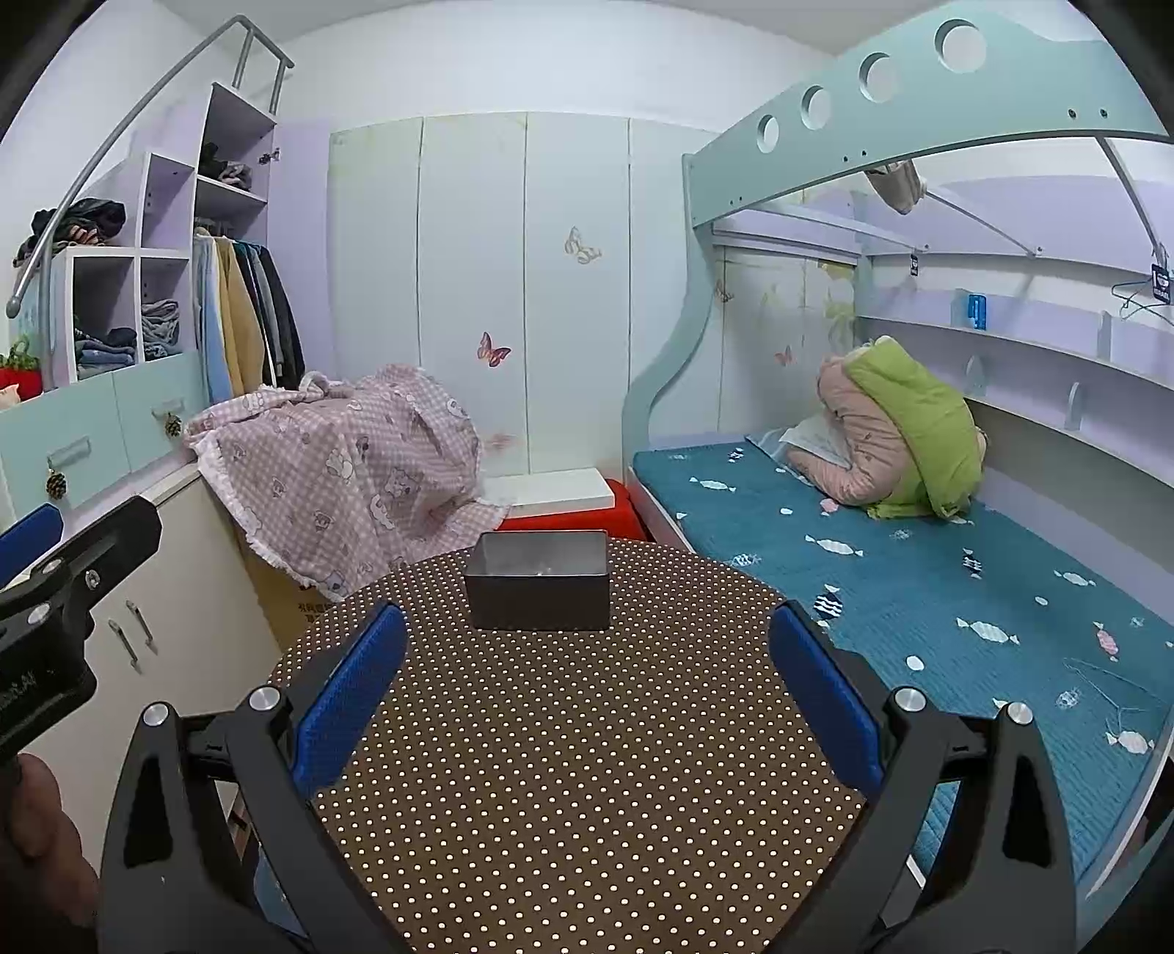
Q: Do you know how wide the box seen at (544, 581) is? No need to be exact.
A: Looks like 0.14 m.
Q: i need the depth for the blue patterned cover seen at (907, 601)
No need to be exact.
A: Somewhere near 0.82 m.
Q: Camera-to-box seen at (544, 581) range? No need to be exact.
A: About 0.42 m from the camera.
